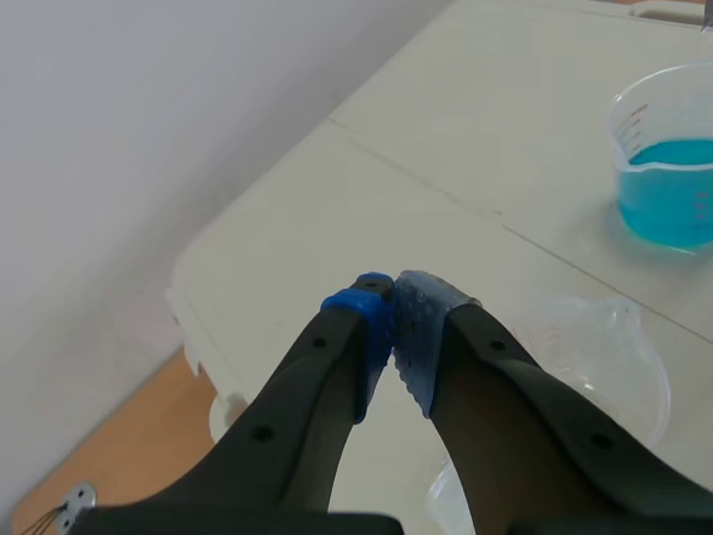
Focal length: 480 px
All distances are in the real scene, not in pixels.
Kindly provide the distance between the point at (284, 408) and the point at (422, 439). Answer in a sentence. The point at (284, 408) and the point at (422, 439) sit about 27.3 cm from each other.
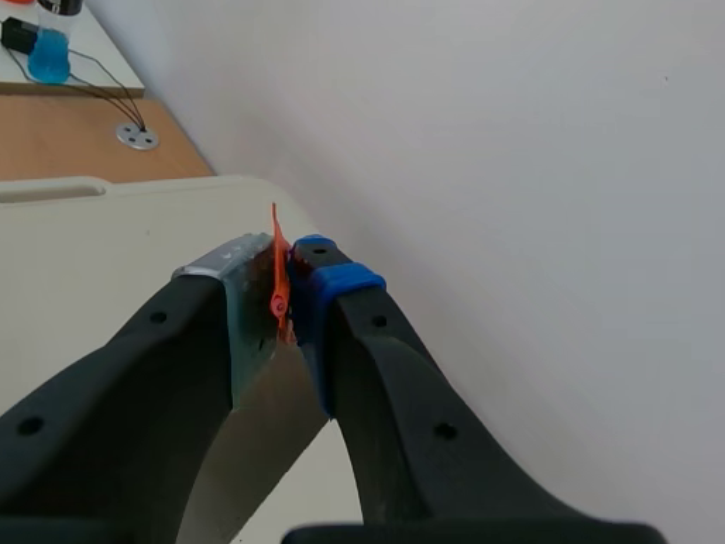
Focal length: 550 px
Kindly provide the distance between the handle near (277, 275) and the point at (625, 11). Answer in a sentence. The handle near (277, 275) and the point at (625, 11) sit about 53.7 cm from each other.
